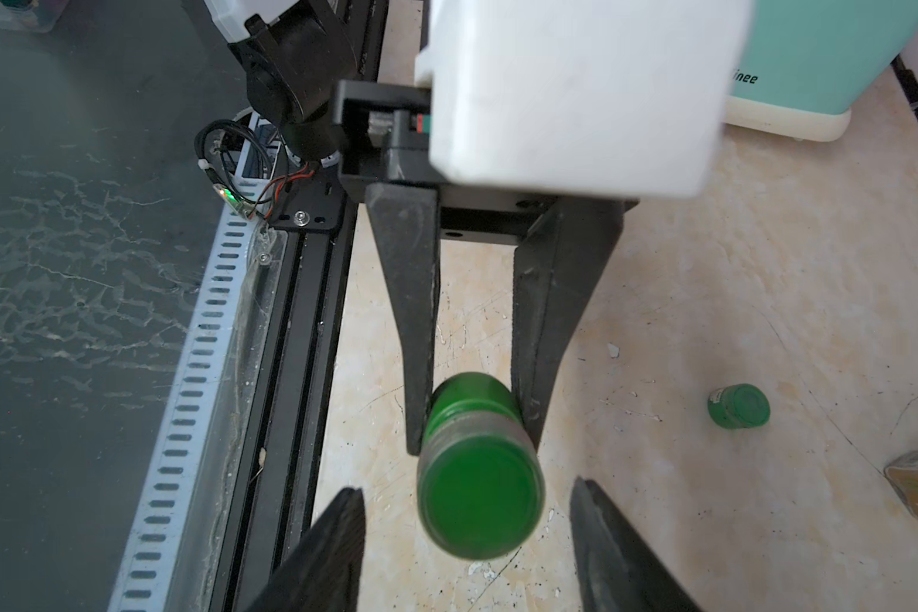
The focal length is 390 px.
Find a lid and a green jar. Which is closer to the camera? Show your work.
Lid: pixel (747, 405), depth ≈ 33.2 cm
Green jar: pixel (481, 488), depth ≈ 10.2 cm
Comparison: 10.2 < 33.2
Answer: green jar
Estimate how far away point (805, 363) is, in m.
0.386
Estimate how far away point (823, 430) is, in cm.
36.3
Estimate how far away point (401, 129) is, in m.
0.109
